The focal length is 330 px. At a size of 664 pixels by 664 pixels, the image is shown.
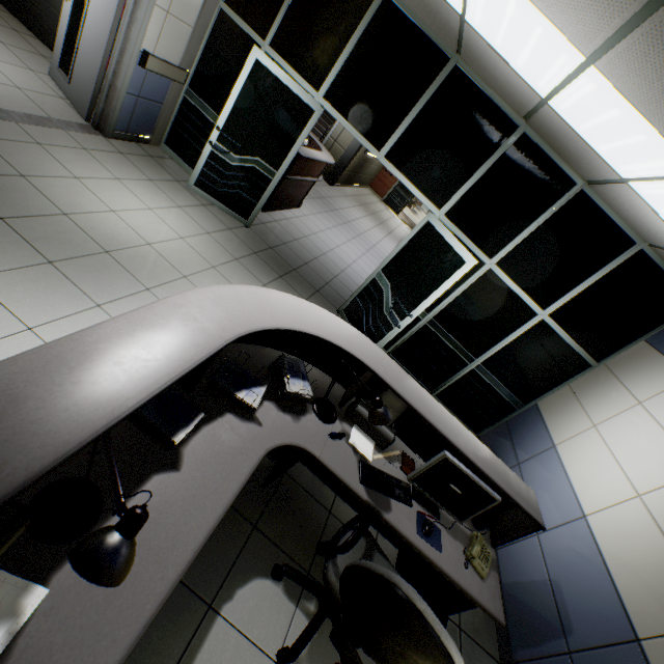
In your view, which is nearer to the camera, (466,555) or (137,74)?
(466,555)

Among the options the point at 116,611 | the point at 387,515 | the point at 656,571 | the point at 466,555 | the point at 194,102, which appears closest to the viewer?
the point at 116,611

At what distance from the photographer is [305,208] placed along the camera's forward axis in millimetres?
7816

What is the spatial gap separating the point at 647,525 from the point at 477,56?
449 centimetres

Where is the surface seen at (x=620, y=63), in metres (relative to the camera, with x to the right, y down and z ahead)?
(1.58, -1.47, 1.82)

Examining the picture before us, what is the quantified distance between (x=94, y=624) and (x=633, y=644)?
337cm

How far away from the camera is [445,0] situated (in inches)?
113

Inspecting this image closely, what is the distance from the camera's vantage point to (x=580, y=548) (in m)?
3.02

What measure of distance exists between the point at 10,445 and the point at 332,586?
1.64m

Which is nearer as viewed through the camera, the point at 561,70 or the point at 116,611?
the point at 116,611

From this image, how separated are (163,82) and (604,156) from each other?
515 centimetres

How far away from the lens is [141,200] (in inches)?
154

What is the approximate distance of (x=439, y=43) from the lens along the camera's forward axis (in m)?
3.68

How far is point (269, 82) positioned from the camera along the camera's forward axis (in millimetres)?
4098

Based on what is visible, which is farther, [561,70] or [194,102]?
[194,102]

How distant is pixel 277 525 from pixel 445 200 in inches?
160

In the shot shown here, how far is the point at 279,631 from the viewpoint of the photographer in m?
1.98

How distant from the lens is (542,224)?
4059 millimetres

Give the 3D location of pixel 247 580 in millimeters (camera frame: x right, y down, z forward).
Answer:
(-521, 1532, 2047)

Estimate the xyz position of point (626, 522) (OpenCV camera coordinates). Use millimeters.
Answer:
(2556, 1654, 2885)

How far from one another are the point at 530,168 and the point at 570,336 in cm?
222

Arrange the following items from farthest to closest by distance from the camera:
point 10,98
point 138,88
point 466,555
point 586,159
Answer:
point 138,88
point 10,98
point 586,159
point 466,555

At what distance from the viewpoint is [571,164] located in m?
3.63
